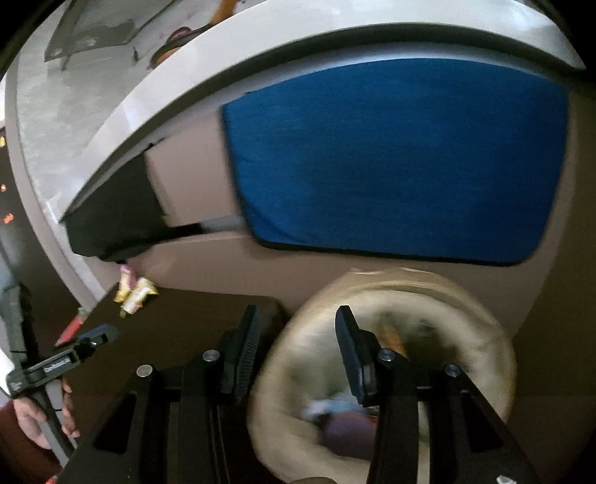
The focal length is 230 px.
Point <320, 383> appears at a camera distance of 23 centimeters.
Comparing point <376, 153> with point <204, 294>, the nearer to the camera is point <376, 153>.
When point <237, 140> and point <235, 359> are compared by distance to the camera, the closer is point <235, 359>.
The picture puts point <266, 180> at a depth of 22 centimeters.
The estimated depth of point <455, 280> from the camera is 23 centimeters.
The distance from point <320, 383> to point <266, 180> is 23 centimeters.
